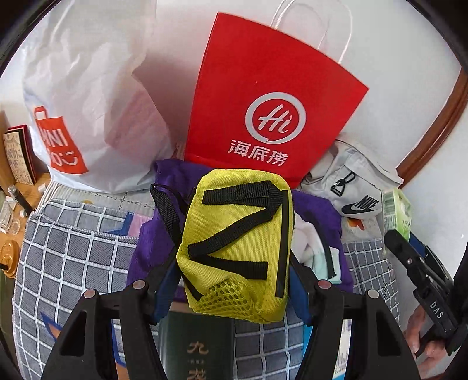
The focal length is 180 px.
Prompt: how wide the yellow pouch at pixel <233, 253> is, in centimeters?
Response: 6.4

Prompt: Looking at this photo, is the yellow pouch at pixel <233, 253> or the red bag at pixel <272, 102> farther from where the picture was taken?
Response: red bag

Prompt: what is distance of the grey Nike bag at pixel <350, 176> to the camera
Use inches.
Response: 12.6

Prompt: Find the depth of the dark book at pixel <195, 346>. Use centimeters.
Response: 13.2

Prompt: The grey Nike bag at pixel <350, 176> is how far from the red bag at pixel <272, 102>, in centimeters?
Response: 24.3

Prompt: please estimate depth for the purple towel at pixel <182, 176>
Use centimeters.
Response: 27.8

